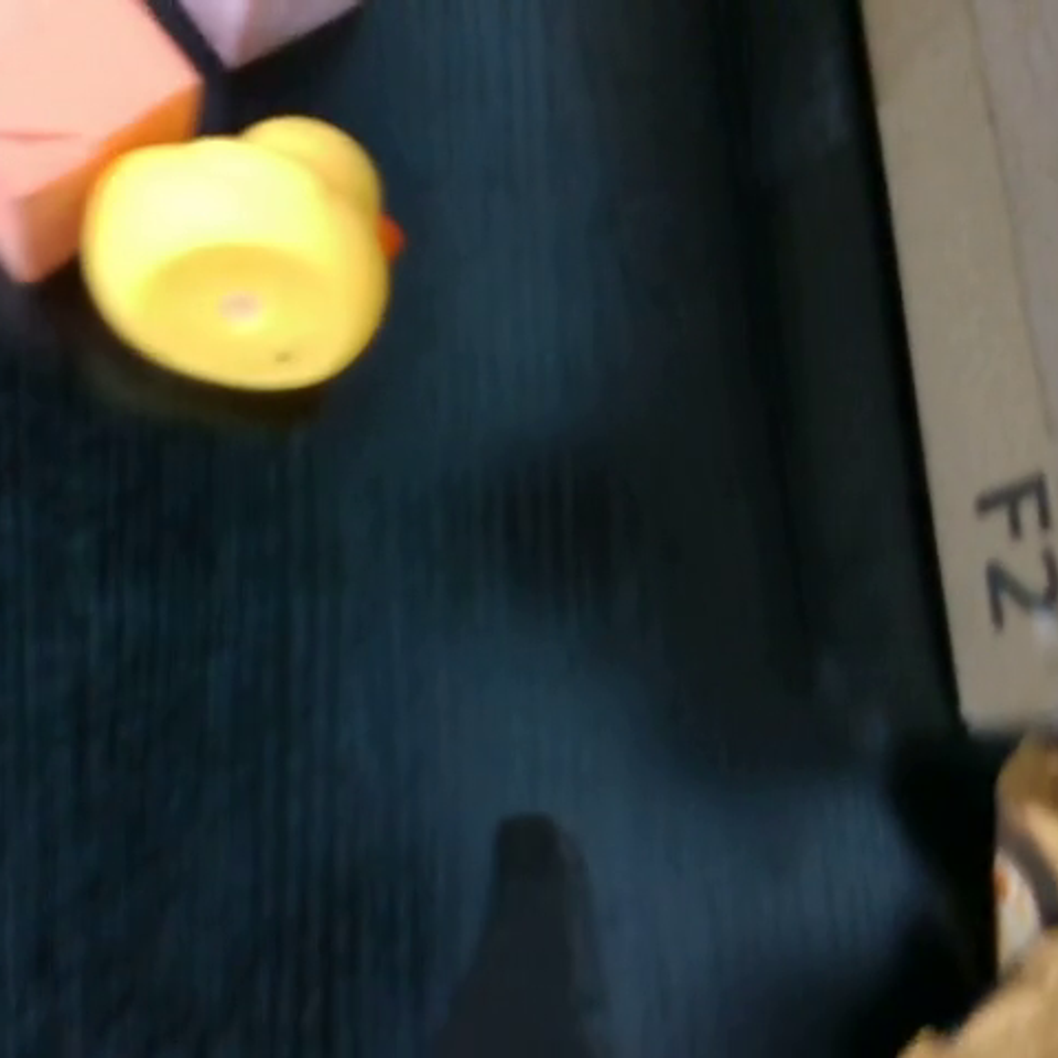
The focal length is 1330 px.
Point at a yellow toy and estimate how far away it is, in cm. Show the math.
Pixel: (241, 265)
Opposite edges: (209, 136), (263, 391)
Size in pixels = sqrt((263 - 209)^2 + (391 - 136)^2) = 261 px
Real size ≈ 4.6 cm
Distance = focal length * real size / size in pixels = 1330 * 4.6 / 261 = 23.4 cm
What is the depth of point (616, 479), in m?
0.259
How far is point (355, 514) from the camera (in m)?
0.244
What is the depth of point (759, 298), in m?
0.274
